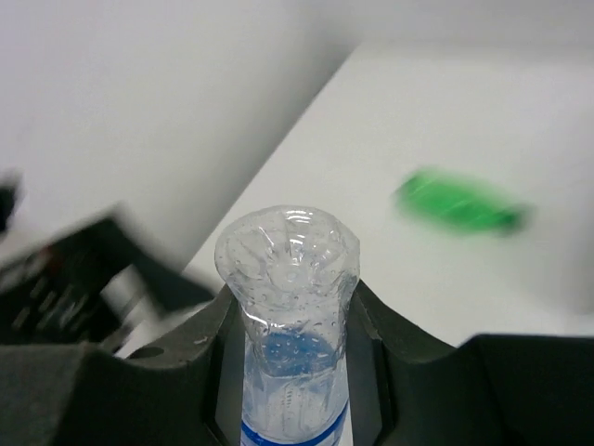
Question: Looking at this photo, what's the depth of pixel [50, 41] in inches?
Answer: About 23.3 in from the camera.

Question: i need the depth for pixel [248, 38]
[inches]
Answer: About 31.0 in from the camera.

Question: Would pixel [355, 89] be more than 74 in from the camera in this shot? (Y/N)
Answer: N

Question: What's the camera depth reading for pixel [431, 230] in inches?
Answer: Approximately 20.1 in.

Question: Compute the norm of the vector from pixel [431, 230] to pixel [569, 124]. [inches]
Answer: 8.7 in or so.

